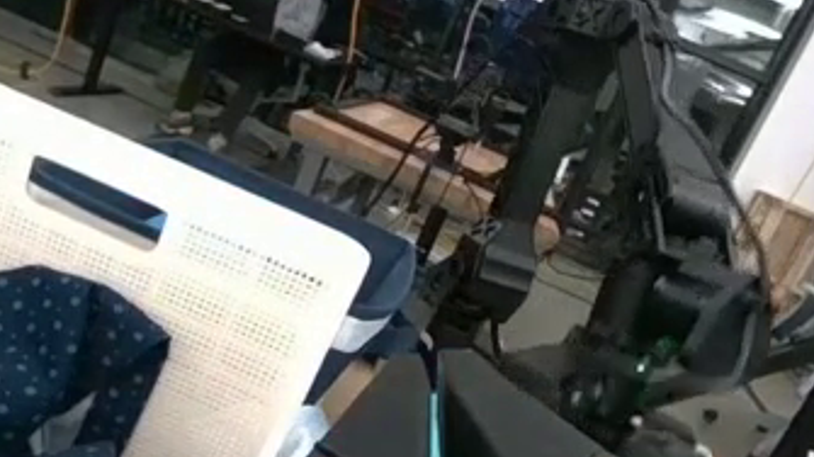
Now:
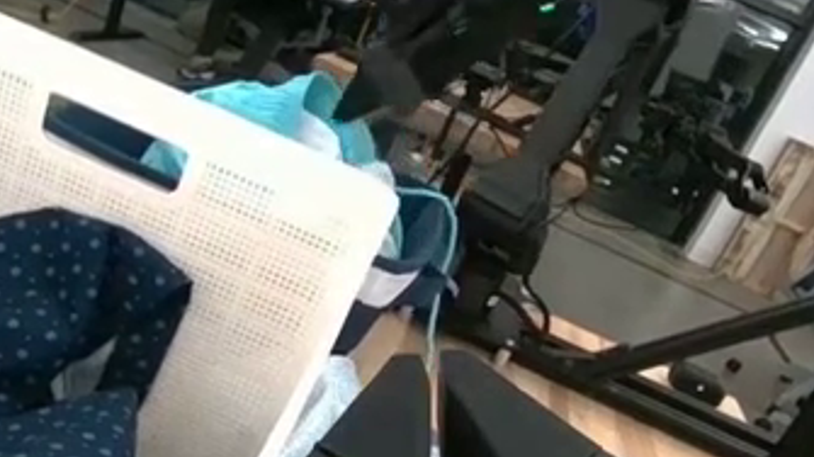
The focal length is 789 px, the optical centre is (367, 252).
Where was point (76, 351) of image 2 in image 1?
[55, 406]
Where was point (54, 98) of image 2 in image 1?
[38, 160]
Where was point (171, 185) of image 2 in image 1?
[150, 244]
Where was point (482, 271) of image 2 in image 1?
[455, 323]
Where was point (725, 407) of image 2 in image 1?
out of view
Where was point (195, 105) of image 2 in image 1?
[174, 164]
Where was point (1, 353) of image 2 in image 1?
out of view
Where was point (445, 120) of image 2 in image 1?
[421, 174]
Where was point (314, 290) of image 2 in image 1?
[289, 345]
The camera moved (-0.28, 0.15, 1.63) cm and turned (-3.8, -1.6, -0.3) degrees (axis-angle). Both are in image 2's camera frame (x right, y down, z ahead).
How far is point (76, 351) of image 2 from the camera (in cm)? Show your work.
In image 1: (55, 406)
Lens distortion: small
With the camera's turn undone = (55, 406) rotated by (3.8, 1.6, 0.3) degrees = (83, 349)
Shift in x = 83 - 76 = 7 px, too small to triangulate
Depth by eye ≈ 38.8 cm
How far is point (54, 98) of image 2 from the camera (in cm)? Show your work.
In image 1: (38, 160)
Lens distortion: small
With the camera's turn undone = (38, 160) rotated by (3.8, 1.6, 0.3) degrees = (61, 106)
Shift in y = 106 - 98 = 8 px, too small to triangulate
Depth by eye ≈ 39.4 cm
